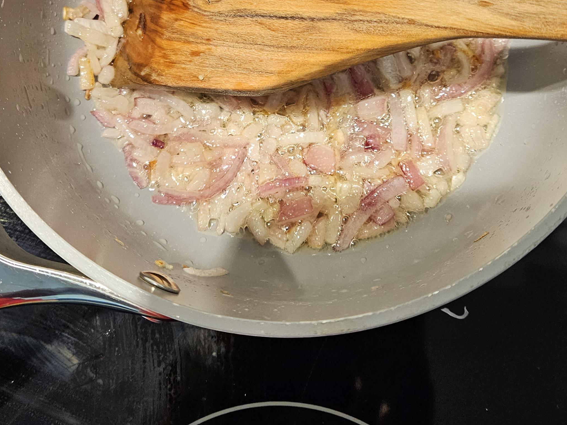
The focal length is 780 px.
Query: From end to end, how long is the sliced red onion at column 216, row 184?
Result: 4.4 centimeters
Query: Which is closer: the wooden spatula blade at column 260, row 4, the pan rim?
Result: The pan rim
